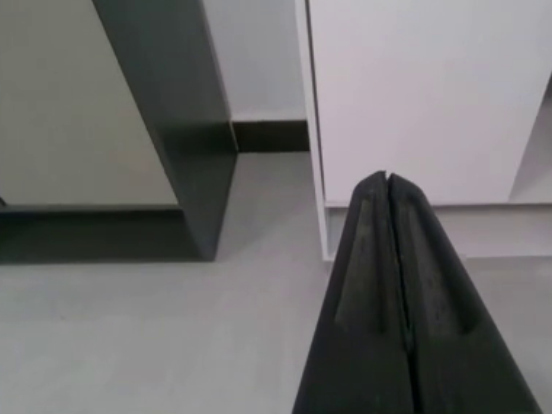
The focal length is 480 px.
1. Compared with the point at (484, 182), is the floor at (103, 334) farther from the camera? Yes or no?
Yes
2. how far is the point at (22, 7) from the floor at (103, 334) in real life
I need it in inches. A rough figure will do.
19 in
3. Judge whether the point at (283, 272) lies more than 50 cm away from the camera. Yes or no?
Yes
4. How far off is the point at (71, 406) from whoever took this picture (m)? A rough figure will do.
0.70 m
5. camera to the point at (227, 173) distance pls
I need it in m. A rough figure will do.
0.89 m
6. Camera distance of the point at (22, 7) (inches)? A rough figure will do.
19 in
